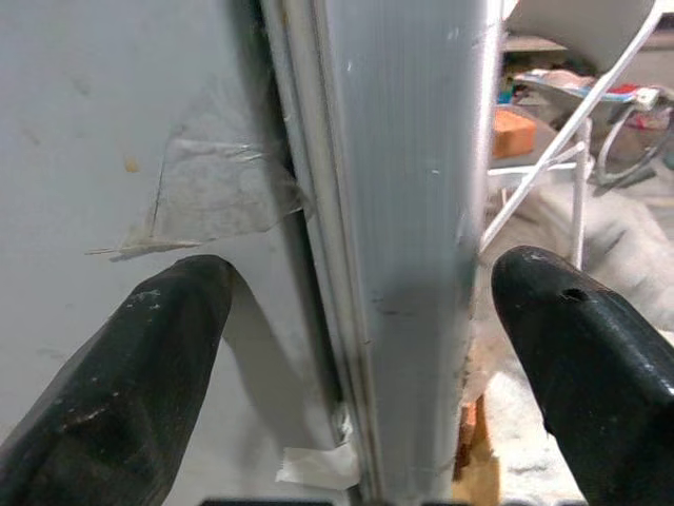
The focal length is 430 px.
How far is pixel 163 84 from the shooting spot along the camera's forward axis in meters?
0.08

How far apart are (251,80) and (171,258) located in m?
0.05

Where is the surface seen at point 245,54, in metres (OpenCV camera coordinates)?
(-0.016, -0.035, 0.076)

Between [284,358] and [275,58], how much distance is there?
0.262 ft

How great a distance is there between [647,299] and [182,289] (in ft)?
3.94

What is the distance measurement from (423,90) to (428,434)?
0.11m

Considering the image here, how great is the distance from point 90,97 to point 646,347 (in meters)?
0.10

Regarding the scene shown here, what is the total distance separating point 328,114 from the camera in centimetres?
7.5

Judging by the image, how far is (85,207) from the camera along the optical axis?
0.10 m

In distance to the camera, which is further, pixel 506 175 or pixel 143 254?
pixel 506 175

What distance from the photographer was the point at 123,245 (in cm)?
10.0

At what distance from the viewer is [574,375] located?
7.0cm

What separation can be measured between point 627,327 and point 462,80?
0.176 ft

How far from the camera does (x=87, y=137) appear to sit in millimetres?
87

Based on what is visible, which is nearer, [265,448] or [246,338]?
[246,338]

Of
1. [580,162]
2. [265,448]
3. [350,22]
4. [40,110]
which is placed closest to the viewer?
[350,22]

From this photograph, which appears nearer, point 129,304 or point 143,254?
point 129,304

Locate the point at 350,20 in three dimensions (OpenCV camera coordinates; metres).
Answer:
(0.002, -0.036, 0.067)

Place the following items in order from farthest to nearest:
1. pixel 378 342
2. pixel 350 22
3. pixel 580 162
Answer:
1. pixel 580 162
2. pixel 378 342
3. pixel 350 22

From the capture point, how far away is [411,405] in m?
0.13

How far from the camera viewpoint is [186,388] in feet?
0.24

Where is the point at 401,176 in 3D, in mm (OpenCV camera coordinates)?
(12, -15, 82)

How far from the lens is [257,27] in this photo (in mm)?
74
